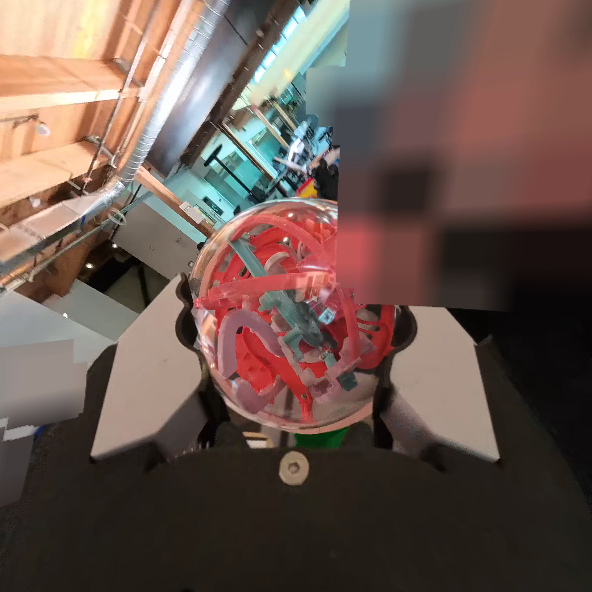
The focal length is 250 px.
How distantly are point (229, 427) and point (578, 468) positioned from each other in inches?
24.99

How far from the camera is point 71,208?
3.394 meters

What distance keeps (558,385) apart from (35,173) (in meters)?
4.854

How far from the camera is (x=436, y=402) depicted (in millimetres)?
65

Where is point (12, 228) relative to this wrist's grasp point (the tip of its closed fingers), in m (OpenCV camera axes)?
(-3.218, -0.745, 2.664)

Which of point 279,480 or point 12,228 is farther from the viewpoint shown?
point 12,228

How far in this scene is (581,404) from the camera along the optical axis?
1.344 ft

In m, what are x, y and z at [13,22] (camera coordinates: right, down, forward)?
(-2.337, -2.258, 2.052)

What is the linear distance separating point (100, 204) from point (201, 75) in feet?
7.808

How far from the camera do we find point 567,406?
0.428m

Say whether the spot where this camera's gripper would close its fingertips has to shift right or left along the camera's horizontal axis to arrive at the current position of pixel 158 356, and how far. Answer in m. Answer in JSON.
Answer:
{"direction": "left", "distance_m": 0.043}

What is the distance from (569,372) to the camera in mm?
422

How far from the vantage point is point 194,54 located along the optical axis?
2966 millimetres

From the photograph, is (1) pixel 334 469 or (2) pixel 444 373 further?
(2) pixel 444 373

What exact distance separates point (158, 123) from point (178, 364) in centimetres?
457.7

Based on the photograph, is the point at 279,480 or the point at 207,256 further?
the point at 207,256

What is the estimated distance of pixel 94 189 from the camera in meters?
4.499

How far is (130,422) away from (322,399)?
0.302 ft

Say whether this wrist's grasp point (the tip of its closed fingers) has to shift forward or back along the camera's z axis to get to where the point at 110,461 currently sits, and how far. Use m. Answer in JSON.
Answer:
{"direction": "back", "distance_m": 0.098}

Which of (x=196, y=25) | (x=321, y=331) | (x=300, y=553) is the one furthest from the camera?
(x=196, y=25)

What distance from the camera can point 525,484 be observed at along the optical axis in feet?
0.165

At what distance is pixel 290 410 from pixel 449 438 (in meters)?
0.091

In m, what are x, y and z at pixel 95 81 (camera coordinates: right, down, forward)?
(-2.271, -2.425, 2.812)

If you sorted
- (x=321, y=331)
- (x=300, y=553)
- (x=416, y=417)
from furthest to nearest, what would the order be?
(x=321, y=331)
(x=416, y=417)
(x=300, y=553)

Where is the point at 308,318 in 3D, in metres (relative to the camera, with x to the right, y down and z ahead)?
(0.006, 0.011, 0.126)

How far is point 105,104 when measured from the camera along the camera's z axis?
358.2cm

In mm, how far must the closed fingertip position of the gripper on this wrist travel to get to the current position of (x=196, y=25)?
4107
